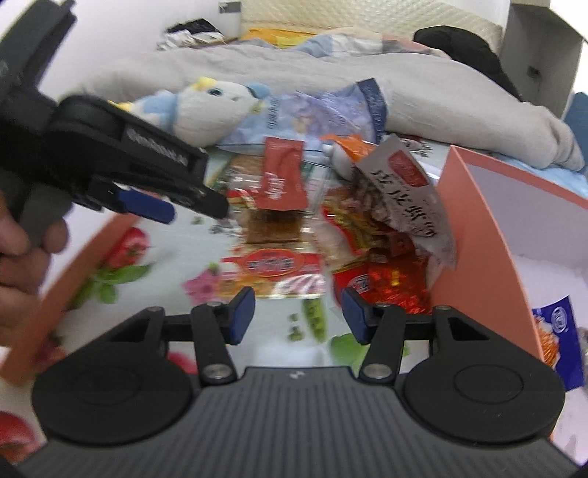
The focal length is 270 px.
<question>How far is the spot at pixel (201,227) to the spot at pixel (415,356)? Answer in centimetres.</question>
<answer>About 24.8 centimetres</answer>
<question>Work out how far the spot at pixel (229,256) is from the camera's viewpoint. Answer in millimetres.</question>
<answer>About 259 millimetres</answer>
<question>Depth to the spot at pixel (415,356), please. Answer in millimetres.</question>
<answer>About 192 millimetres</answer>
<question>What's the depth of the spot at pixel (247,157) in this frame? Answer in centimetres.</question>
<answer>About 36.9 centimetres</answer>
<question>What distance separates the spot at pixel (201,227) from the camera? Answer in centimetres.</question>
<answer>About 28.7 centimetres</answer>
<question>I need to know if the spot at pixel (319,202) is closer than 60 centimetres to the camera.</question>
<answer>Yep</answer>
